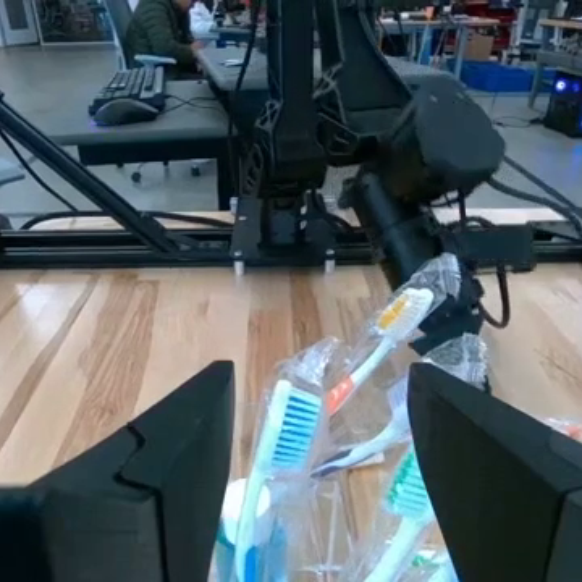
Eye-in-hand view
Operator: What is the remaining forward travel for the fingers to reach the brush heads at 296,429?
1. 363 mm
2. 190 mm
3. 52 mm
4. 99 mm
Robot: 3
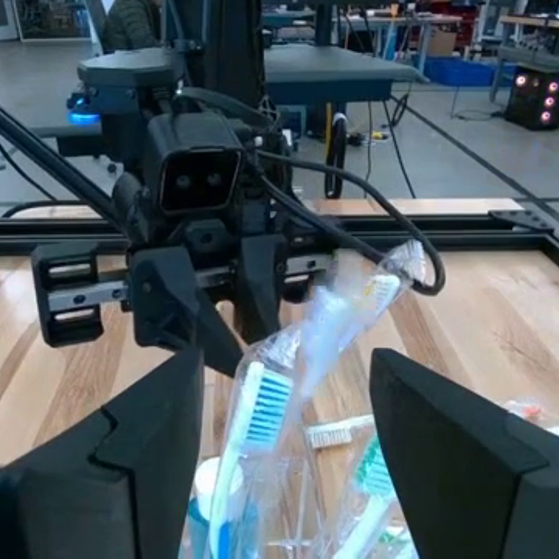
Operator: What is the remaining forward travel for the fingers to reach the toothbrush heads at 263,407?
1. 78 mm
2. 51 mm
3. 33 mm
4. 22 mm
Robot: 2
